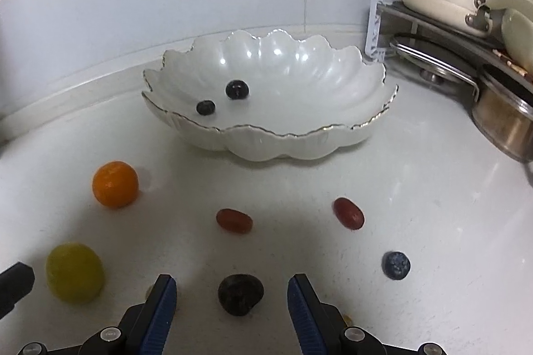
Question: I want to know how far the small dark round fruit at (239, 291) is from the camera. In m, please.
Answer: 0.170 meters from the camera.

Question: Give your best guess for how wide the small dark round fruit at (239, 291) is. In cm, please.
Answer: It's about 2.9 centimeters across.

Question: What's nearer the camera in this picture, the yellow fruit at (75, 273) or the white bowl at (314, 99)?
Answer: I'd say the yellow fruit.

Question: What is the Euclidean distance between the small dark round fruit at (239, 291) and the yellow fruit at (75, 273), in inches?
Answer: Straight line: 4.5 inches.

